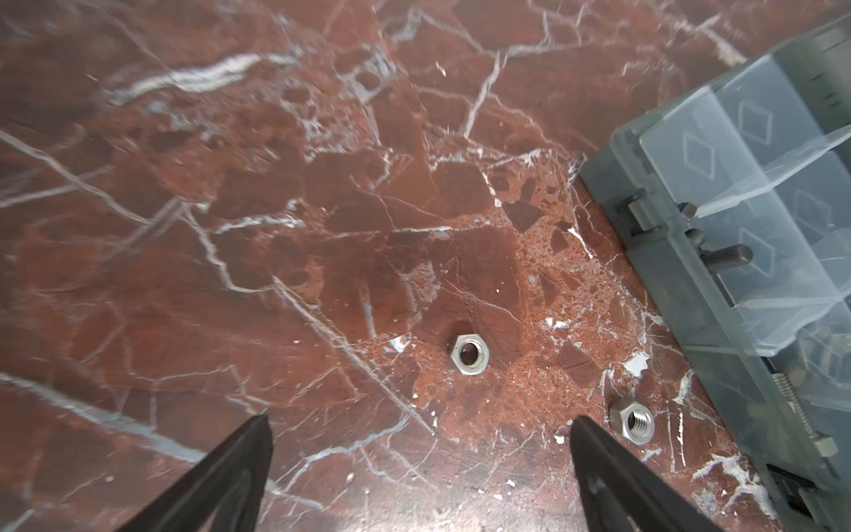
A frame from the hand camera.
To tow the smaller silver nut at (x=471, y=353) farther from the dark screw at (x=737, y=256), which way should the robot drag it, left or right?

Left.

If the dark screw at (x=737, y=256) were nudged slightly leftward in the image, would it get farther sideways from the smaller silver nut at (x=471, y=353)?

No.

